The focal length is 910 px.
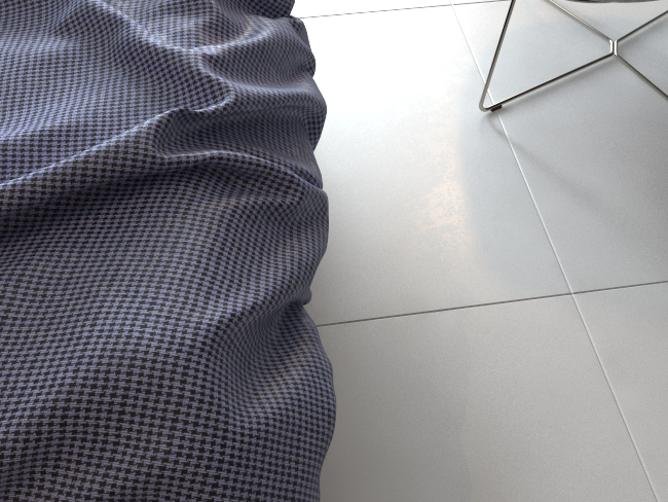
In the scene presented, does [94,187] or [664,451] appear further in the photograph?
[664,451]

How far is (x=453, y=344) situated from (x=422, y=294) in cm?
13

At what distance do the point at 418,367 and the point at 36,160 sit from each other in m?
0.75

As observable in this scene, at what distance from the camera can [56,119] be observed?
1.31 meters

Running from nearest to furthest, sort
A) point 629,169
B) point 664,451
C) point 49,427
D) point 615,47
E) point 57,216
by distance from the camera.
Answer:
1. point 49,427
2. point 57,216
3. point 664,451
4. point 629,169
5. point 615,47

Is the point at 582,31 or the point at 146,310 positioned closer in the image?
the point at 146,310

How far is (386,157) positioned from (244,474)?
1127 mm

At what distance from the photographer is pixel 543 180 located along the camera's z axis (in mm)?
1970

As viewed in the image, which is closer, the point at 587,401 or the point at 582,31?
the point at 587,401

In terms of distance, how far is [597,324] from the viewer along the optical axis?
169 centimetres

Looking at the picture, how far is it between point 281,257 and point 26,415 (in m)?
0.38

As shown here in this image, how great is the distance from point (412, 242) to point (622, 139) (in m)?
0.59

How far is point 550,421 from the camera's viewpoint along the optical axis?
155cm

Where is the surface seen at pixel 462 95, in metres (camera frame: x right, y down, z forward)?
(0.32, -0.38, 2.19)

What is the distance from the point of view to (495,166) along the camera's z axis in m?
2.01

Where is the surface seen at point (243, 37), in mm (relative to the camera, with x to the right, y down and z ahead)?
(-152, -355, 1496)

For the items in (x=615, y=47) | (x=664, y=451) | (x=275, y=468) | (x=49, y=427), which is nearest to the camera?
(x=49, y=427)

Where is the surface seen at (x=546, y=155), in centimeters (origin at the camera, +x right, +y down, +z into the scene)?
(48, -21, 203)

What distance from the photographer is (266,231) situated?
1244 mm

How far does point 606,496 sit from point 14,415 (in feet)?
3.00

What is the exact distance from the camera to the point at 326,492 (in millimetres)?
1487

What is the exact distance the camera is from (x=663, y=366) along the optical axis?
1.62 m

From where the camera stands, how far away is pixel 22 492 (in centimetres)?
103
